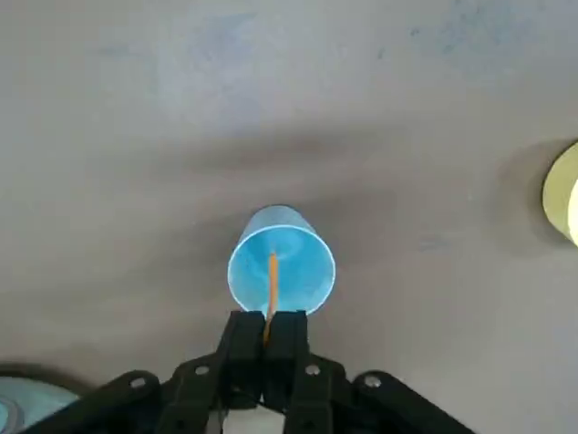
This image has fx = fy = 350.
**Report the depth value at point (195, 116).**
11.3 inches.

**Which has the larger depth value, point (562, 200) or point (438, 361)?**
Point (438, 361).

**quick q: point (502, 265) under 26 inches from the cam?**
Yes.

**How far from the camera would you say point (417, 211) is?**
12.9 inches.

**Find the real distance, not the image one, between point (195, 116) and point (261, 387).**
9.1 inches.

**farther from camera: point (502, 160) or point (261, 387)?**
Point (502, 160).

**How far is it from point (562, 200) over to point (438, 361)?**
8.2 inches.

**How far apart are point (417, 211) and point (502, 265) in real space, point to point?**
4.6 inches.

